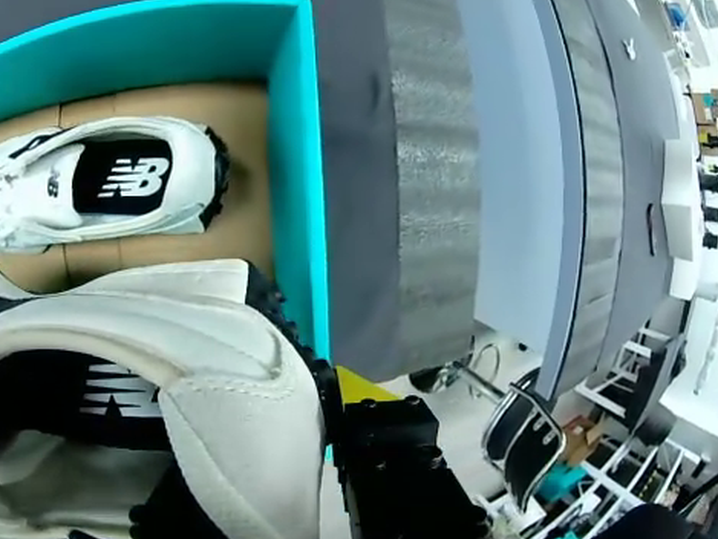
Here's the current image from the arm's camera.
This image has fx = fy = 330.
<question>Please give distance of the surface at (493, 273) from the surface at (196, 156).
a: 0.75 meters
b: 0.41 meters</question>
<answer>a: 0.75 meters</answer>
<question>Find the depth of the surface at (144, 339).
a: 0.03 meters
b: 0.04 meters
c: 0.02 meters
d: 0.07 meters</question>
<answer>d: 0.07 meters</answer>
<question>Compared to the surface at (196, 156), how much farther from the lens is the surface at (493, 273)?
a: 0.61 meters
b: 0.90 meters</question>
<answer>a: 0.61 meters</answer>
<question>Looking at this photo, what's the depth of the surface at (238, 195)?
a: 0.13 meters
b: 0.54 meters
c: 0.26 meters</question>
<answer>c: 0.26 meters</answer>
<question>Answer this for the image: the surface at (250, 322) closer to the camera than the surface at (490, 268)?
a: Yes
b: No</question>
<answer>a: Yes</answer>
